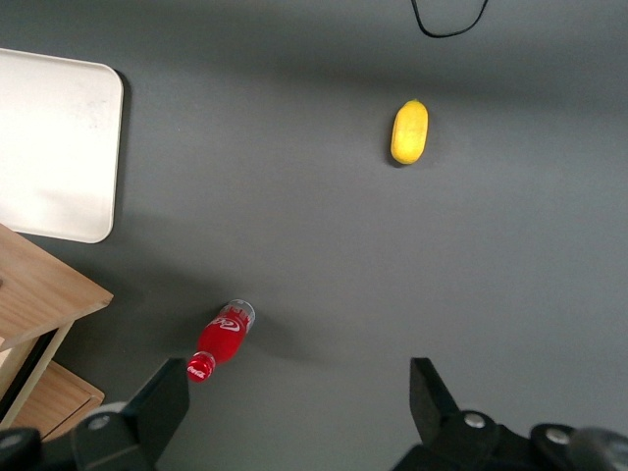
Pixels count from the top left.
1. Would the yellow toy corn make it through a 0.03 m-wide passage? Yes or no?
no
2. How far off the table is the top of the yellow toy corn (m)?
~0.049 m
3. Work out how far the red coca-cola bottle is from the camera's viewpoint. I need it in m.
~0.478 m
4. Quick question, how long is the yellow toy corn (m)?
~0.090 m
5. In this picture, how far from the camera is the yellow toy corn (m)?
~0.522 m
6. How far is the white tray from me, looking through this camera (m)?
~0.573 m
